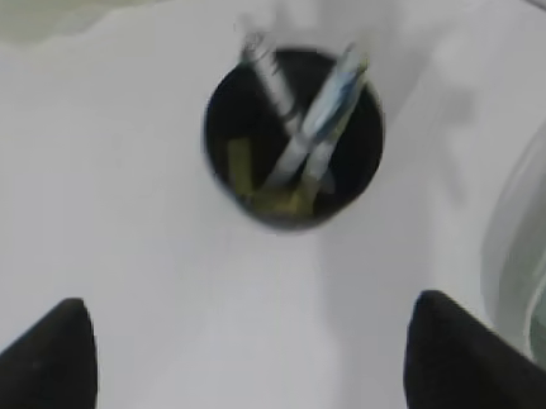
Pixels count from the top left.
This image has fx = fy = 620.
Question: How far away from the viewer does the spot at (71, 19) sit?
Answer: About 15.1 inches from the camera.

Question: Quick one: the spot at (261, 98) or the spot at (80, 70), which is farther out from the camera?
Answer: Looks like the spot at (80, 70).

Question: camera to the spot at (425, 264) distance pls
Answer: It's about 14.4 inches away.

